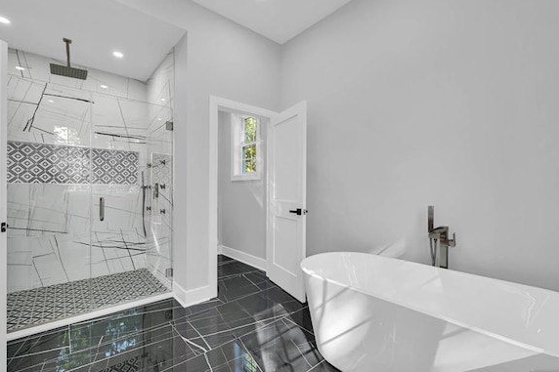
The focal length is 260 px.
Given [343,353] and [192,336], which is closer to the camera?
[343,353]

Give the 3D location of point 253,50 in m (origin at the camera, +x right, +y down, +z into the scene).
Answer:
(-0.32, -1.68, 3.26)

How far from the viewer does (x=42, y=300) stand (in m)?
2.64

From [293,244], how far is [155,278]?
73.2 inches

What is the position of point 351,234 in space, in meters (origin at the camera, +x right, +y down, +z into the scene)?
(0.75, 0.51, 2.71)

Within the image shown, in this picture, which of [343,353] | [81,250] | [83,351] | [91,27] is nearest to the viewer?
[343,353]

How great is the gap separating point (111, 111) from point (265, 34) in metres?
2.18

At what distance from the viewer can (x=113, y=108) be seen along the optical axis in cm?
333

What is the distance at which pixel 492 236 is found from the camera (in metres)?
1.85

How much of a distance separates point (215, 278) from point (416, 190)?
2.18 m

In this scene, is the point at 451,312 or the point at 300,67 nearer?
the point at 451,312

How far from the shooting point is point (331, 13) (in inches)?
116

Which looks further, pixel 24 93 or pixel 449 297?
pixel 24 93

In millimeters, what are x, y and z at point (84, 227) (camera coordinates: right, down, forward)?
(-2419, 524, 3226)

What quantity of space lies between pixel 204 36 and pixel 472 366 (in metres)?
3.33

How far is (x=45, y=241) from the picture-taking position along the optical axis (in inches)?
118

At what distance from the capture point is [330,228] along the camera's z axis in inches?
115

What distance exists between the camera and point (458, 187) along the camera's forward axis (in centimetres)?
201

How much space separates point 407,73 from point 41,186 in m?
4.02

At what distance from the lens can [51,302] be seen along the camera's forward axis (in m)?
2.60

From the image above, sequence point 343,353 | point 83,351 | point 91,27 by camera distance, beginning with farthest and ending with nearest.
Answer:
point 91,27 > point 83,351 > point 343,353

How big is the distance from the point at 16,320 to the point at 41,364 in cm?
83

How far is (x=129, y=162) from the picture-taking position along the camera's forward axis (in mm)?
3518
